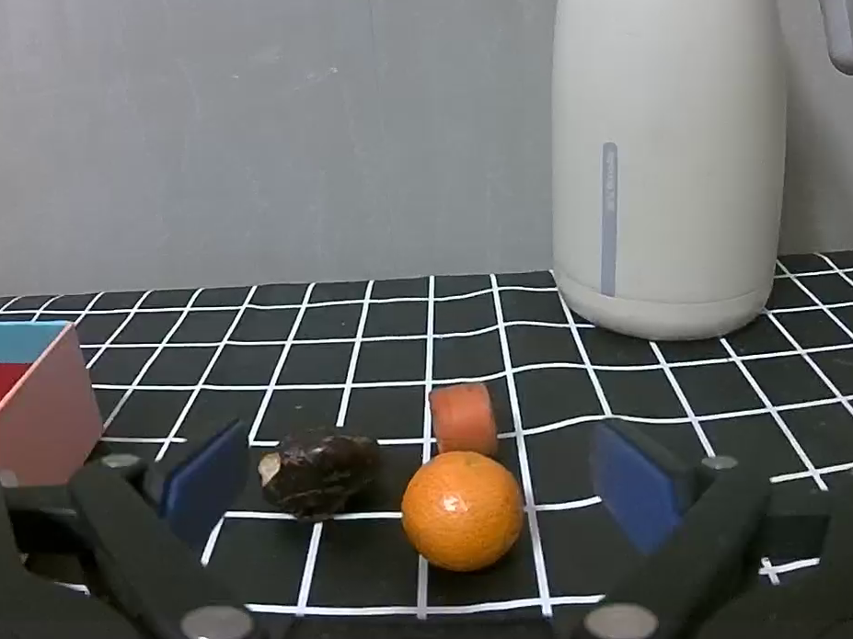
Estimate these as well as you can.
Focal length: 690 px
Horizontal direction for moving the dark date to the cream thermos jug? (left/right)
right
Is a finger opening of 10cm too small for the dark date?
no
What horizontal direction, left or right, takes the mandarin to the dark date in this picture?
left
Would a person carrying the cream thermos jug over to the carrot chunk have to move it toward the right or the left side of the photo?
left
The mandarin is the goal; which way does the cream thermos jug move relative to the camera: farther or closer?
closer
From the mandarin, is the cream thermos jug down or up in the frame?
up
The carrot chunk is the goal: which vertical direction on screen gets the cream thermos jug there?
down
